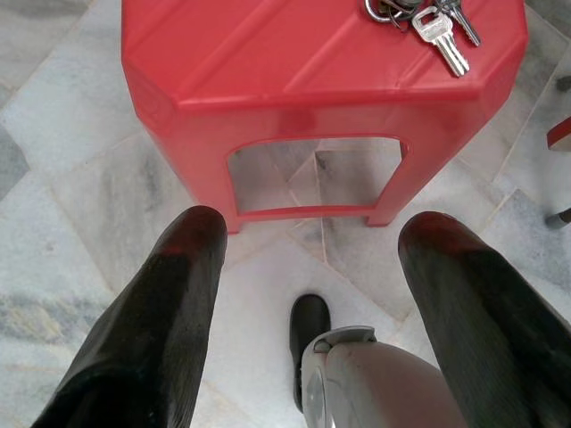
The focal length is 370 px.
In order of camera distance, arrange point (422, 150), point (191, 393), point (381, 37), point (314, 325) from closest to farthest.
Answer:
point (191, 393) < point (381, 37) < point (422, 150) < point (314, 325)

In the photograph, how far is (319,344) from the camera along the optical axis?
1.123 ft

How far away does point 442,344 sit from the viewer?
8.1cm

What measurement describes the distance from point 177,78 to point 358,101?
0.111 metres

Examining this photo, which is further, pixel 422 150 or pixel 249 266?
pixel 249 266

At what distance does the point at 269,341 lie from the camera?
634mm

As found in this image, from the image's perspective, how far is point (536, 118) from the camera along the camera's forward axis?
695 mm

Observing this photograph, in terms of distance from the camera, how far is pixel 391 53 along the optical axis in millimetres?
218

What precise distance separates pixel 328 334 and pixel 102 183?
53.7cm

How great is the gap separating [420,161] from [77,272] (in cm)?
61.5

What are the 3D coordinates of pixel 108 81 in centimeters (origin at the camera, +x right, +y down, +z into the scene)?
(-35.0, -26.4, 70.4)

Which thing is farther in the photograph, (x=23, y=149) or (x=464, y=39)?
(x=23, y=149)

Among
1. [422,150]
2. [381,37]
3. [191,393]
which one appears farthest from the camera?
[422,150]

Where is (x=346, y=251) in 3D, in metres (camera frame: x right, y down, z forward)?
(0.105, 0.062, 0.654)

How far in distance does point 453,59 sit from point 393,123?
51 mm

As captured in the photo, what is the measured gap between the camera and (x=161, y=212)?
0.665 metres

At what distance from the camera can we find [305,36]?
0.222 m

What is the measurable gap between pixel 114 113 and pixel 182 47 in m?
0.548

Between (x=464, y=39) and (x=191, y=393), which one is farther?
(x=464, y=39)

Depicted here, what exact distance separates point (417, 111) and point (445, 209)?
1.603ft

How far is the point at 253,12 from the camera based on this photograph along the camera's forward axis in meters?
0.226

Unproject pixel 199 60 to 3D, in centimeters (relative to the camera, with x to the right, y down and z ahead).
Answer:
(-5.4, -9.6, 22.2)

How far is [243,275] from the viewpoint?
2.126 feet
